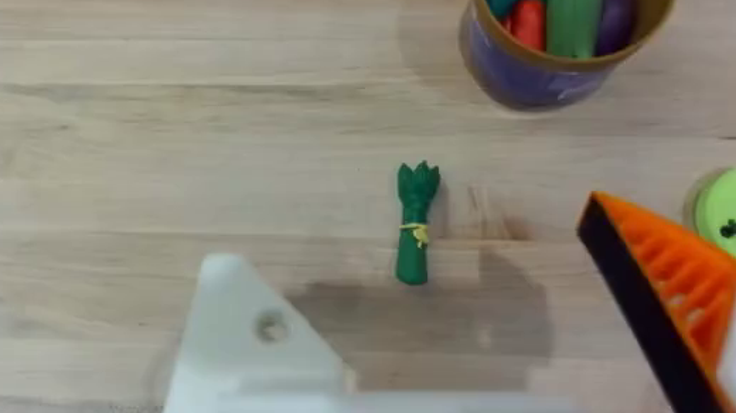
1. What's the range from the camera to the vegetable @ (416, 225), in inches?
Around 16.7 inches.
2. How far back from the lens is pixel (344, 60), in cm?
48.9 centimetres from the camera.
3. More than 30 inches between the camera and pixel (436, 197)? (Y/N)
N
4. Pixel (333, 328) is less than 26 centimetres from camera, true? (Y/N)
N
